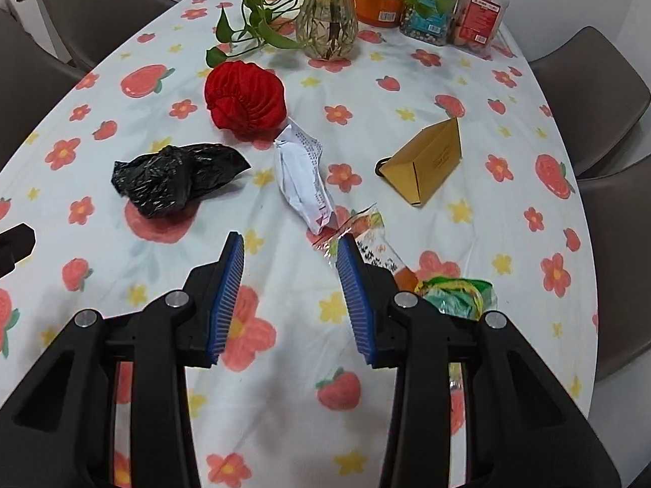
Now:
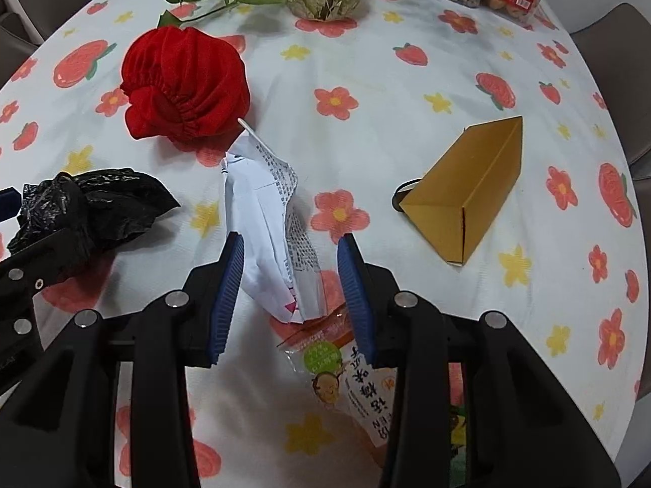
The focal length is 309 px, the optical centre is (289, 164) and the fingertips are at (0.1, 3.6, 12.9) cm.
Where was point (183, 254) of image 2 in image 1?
[249, 199]
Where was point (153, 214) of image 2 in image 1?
[236, 170]
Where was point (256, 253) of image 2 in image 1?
[298, 193]
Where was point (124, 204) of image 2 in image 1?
[219, 162]
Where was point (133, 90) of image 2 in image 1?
[217, 98]
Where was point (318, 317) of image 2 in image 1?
[335, 228]
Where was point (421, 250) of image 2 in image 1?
[394, 197]
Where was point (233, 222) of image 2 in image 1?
[283, 177]
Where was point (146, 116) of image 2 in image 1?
[228, 114]
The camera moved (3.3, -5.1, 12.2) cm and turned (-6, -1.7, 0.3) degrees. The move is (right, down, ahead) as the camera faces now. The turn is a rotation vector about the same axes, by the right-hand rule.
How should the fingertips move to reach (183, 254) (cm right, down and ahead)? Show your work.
In image 1: (249, 199)
Lens distortion: too large to triangulate
Estimated depth ≈ 16.8 cm
Right of the camera ≈ -6.2 cm
Down from the camera ≈ 5.2 cm
From the fingertips = (right, down, depth) - fingertips = (-6.2, 5.2, 16.8) - (0.1, 3.6, 12.9) = (-6.3, 1.6, 3.9) cm
If I closed now, would that point be between the fingertips? no
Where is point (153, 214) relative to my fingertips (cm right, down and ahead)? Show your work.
In image 1: (236, 170)
Lens distortion: too large to triangulate
Estimated depth ≈ 15.2 cm
Right of the camera ≈ -7.3 cm
Down from the camera ≈ 2.6 cm
From the fingertips = (right, down, depth) - fingertips = (-7.3, 2.6, 15.2) - (0.1, 3.6, 12.9) = (-7.4, -1.0, 2.3) cm
If I closed now, would that point be between the fingertips? no
